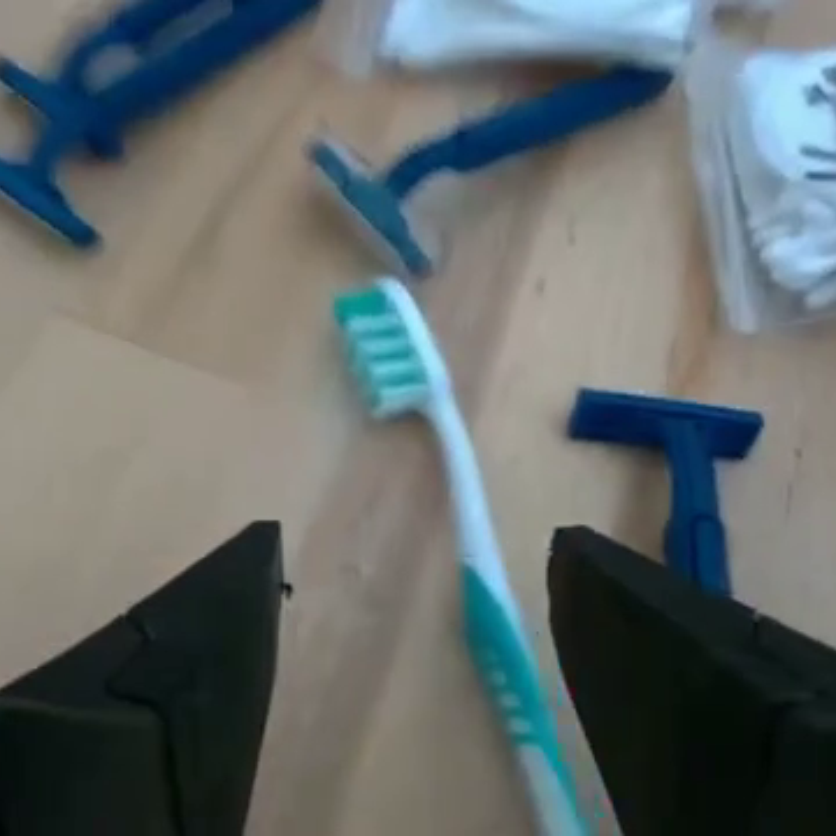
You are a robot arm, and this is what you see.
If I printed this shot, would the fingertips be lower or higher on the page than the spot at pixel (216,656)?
Higher
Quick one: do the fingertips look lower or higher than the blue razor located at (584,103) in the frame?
Lower
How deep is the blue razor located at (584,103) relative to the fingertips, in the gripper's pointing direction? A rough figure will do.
12 cm
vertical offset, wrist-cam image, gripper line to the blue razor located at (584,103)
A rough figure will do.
7 cm up
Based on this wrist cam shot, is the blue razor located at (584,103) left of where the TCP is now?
Nope
